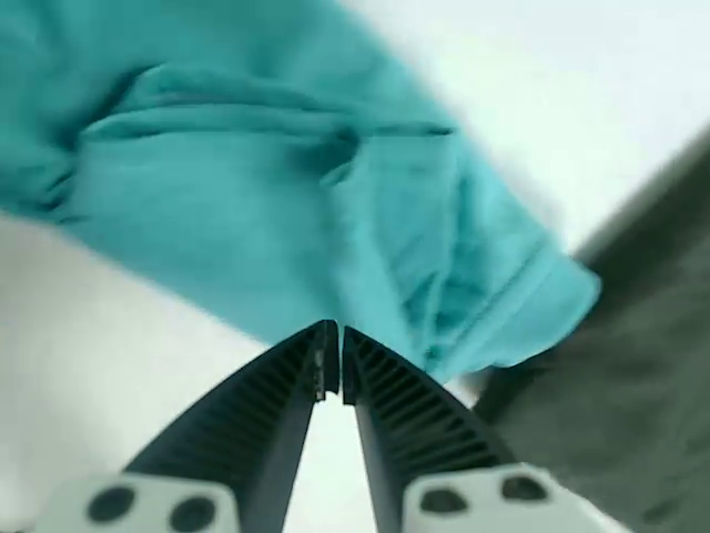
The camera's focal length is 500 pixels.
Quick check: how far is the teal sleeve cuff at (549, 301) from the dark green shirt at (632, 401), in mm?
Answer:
I get 56 mm.
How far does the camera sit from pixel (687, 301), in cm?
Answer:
Depth: 17.7 cm.
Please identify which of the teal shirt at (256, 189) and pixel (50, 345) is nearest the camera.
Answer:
Should be the teal shirt at (256, 189).
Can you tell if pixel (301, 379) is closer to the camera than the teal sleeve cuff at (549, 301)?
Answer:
yes
